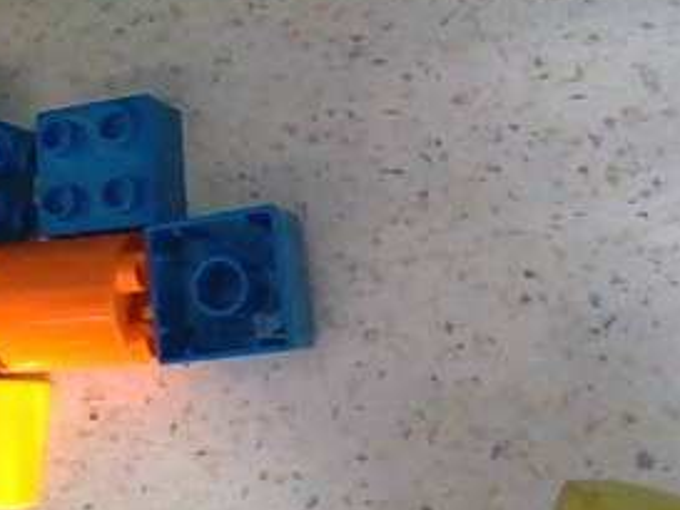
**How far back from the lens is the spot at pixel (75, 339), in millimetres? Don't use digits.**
two hundred sixteen millimetres

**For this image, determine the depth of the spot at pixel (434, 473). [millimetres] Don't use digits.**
two hundred twenty-four millimetres

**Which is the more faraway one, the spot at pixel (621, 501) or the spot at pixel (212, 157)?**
the spot at pixel (212, 157)

